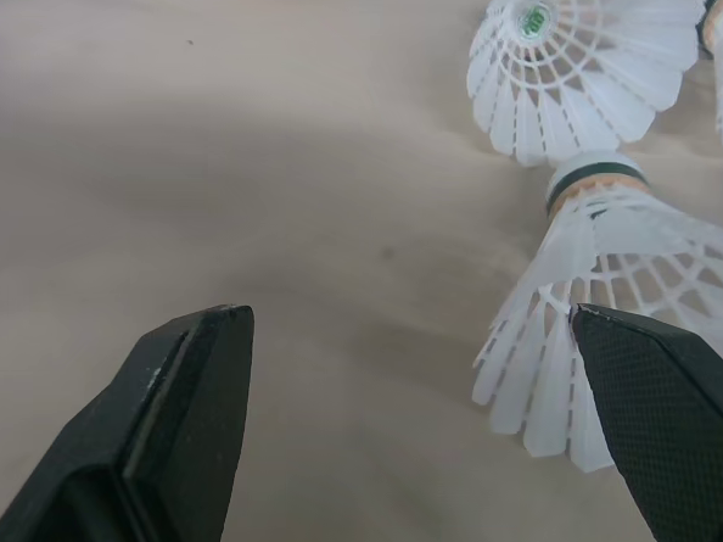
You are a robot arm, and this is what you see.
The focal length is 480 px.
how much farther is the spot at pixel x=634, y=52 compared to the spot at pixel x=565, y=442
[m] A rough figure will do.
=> 0.06 metres
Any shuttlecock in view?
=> yep
